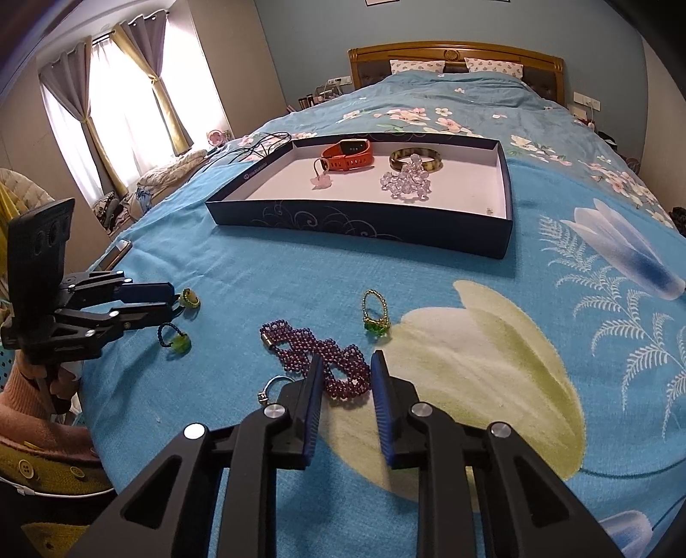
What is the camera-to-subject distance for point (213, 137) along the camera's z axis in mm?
2032

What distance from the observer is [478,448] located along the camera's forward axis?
0.06 m

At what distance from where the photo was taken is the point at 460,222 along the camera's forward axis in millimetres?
151

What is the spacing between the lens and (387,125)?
535 mm

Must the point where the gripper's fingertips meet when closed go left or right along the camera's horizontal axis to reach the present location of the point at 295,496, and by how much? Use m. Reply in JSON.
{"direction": "left", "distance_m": 0.023}

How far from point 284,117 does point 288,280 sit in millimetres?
1344

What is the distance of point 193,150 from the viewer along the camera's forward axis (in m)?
1.90

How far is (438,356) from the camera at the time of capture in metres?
0.12

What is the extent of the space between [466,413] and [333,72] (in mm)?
2839

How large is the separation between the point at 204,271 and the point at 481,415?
23.9 cm

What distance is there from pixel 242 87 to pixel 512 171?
9.074 feet

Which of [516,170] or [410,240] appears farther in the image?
[516,170]

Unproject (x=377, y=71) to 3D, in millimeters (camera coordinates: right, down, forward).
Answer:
(281, -1895, 1599)

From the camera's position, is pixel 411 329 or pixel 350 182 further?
pixel 350 182

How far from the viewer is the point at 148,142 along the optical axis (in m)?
1.60

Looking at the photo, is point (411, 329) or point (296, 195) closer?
point (411, 329)

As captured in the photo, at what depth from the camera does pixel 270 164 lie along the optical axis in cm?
33.1

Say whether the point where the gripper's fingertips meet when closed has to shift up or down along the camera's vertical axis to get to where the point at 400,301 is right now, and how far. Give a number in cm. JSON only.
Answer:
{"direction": "up", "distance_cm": 3.4}

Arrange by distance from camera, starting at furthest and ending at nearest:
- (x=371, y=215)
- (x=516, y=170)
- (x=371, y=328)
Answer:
(x=516, y=170)
(x=371, y=215)
(x=371, y=328)

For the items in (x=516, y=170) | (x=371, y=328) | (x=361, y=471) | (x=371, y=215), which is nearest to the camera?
(x=361, y=471)

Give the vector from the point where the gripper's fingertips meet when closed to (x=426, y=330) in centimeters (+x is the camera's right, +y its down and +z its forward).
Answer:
(4.3, -1.9, 0.7)

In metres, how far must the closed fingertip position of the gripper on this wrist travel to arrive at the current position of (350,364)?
0.004

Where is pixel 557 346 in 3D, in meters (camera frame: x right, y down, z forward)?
(0.116, 0.027, 0.108)

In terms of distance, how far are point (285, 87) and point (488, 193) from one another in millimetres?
3071

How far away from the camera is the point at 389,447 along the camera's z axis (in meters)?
0.07

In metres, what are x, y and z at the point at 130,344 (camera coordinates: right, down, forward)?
(-0.195, 0.042, 0.178)

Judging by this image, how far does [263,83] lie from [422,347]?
306.2cm
